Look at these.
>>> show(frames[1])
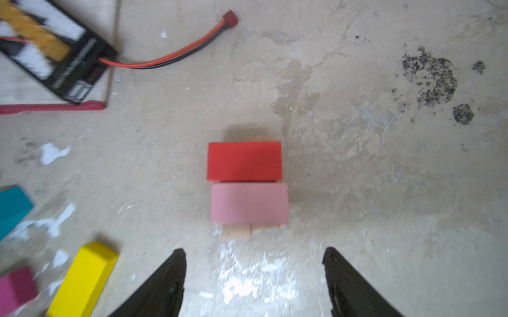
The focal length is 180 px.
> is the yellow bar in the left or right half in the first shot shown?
left
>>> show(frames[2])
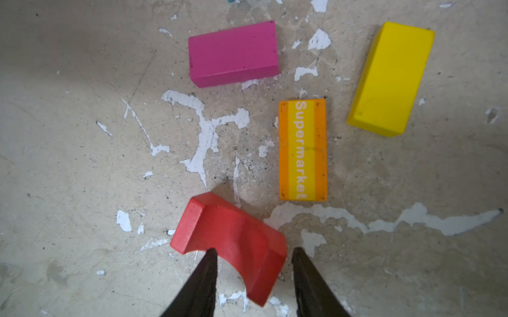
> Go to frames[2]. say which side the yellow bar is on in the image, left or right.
right
